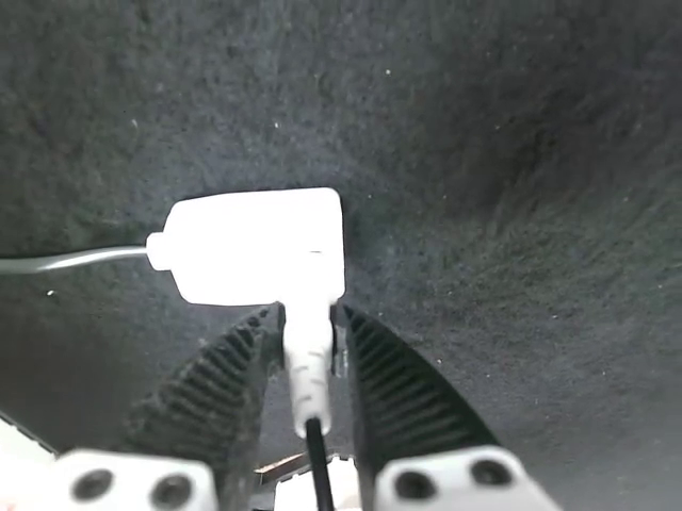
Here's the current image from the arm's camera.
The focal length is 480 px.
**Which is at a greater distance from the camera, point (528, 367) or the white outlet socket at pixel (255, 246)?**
The more distant is point (528, 367).

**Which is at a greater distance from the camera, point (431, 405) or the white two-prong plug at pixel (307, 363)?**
The more distant is the white two-prong plug at pixel (307, 363).

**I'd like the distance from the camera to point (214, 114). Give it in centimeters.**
Looks like 12.1 centimeters.

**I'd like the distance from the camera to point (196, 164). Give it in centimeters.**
13.1 centimeters, roughly.

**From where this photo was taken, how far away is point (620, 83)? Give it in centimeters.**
That's 11.2 centimeters.

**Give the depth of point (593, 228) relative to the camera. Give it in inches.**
Estimated at 5.6 inches.

